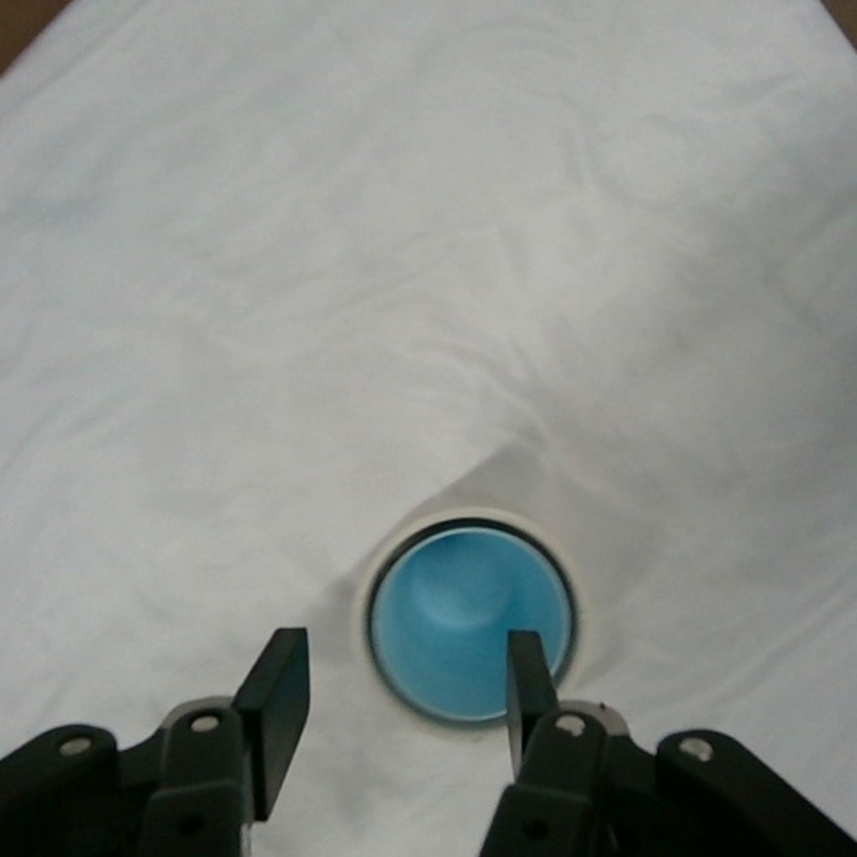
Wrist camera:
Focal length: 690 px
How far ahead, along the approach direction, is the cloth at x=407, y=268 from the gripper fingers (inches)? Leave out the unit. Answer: 7.4
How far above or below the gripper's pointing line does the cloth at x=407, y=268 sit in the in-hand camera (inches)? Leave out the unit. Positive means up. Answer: +5.1
